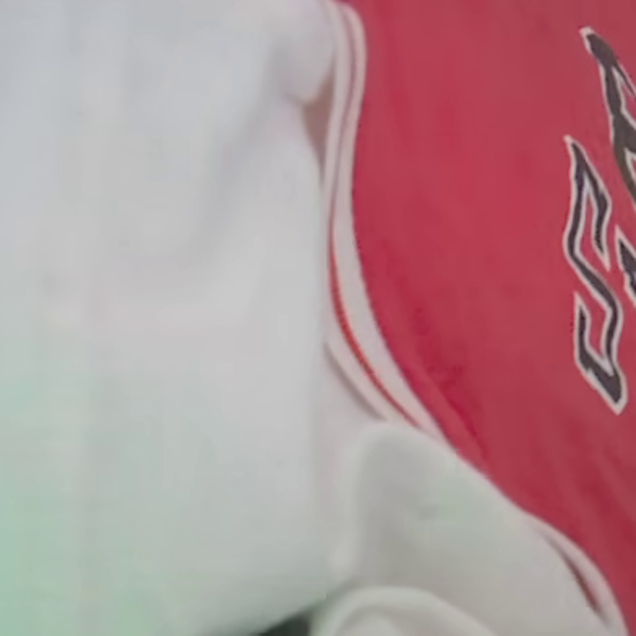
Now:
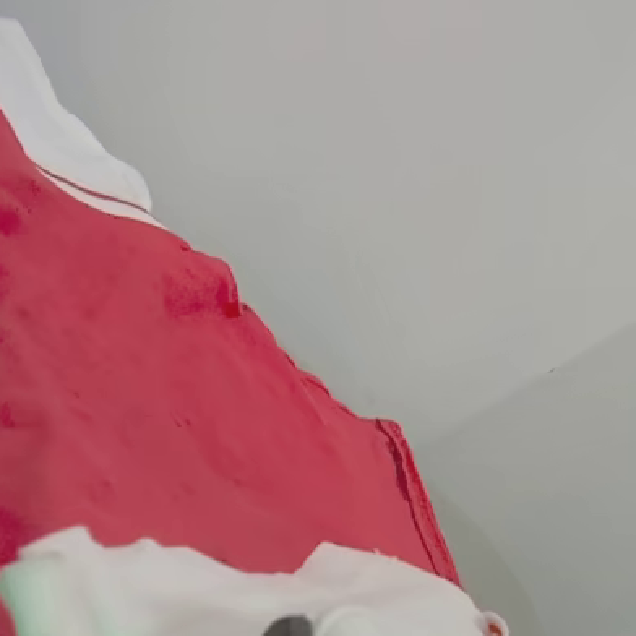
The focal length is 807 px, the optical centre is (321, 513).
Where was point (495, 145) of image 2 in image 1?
out of view
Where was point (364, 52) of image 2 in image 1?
out of view
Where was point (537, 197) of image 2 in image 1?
out of view
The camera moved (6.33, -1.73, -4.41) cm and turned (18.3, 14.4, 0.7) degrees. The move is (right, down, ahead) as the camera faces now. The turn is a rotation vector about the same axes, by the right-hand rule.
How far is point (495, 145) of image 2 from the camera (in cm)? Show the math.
Same point in image 1: out of view, so can't triangulate
Depth ~ 59.8 cm
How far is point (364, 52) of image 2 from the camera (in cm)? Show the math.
Same point in image 1: out of view, so can't triangulate
Depth ~ 52.9 cm
